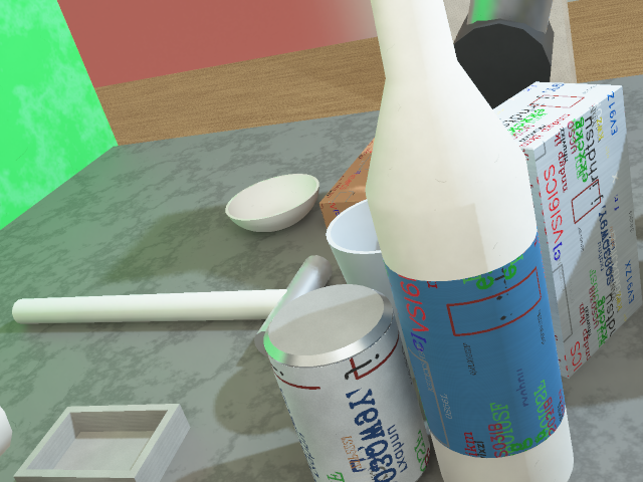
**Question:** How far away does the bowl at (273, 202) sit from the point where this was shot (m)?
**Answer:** 0.843 m

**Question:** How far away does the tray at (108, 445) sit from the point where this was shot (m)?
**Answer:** 0.549 m

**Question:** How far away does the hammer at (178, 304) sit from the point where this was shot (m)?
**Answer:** 0.666 m

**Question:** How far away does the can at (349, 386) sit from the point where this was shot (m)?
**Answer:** 0.395 m

